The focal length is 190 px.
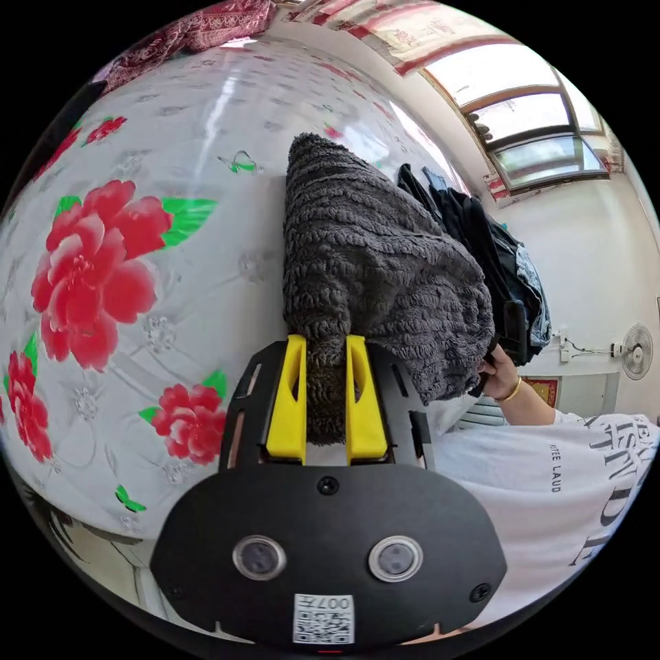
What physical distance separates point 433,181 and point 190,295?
2.734 feet

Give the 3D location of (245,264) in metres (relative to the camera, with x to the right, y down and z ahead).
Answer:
(-0.086, -0.069, 0.169)

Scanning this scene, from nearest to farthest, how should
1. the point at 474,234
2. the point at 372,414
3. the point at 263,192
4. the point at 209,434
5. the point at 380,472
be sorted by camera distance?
the point at 380,472 → the point at 372,414 → the point at 209,434 → the point at 263,192 → the point at 474,234

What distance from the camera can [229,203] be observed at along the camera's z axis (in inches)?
6.35

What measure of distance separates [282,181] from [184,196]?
0.124 m

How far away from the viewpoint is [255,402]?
75 mm

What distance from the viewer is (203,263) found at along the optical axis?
0.146 metres

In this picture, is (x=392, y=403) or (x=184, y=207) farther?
(x=184, y=207)

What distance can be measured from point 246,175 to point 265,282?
14.7 centimetres

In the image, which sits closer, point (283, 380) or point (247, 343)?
point (283, 380)

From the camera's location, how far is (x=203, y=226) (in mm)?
145

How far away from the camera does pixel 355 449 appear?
61 mm

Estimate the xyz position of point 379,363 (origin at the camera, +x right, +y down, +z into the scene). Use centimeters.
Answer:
(2.4, 1.5, 9.7)

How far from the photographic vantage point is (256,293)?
173 mm

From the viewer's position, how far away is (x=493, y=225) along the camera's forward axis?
642 mm

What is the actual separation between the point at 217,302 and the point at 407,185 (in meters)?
0.504

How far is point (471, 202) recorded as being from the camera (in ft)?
1.727

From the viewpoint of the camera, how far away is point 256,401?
0.246 feet

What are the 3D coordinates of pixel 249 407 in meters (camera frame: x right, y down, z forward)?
(-0.035, 0.030, 0.073)

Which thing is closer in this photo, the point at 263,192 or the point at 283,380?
the point at 283,380

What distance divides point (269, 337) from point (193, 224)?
13.8 centimetres

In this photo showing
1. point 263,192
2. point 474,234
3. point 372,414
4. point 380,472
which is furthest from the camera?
point 474,234

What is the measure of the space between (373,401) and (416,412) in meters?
0.020
